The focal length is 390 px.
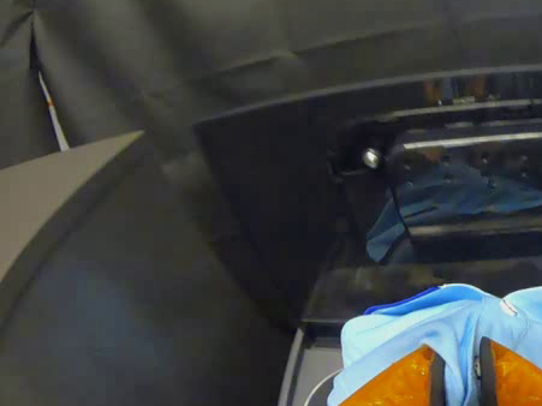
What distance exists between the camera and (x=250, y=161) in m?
0.228

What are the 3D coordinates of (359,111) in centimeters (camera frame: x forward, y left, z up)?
(18.0, -4.1, 5.1)

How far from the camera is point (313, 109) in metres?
0.192

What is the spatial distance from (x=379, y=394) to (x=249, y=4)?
0.744m

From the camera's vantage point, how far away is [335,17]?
2.006 feet

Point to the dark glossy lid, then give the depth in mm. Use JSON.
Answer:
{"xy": [534, 186], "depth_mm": 158}

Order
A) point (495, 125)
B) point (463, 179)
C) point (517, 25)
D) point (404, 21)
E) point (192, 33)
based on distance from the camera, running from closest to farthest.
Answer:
point (495, 125) → point (463, 179) → point (517, 25) → point (404, 21) → point (192, 33)

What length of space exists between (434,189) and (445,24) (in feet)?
1.665

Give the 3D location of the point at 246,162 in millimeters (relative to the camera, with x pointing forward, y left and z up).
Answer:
(230, 15, 26)

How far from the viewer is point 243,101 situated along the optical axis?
768 millimetres

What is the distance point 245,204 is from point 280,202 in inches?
1.00

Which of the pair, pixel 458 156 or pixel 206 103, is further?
pixel 206 103

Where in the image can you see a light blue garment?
(534, 332)

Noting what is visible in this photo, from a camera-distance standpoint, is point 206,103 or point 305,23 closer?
point 305,23

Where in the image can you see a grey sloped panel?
(17, 234)

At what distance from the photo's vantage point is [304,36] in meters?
0.654

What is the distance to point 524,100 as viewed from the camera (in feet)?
0.454

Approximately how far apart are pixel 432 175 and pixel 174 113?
74.1cm

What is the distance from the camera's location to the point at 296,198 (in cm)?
23.1

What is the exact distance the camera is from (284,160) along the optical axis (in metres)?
0.217
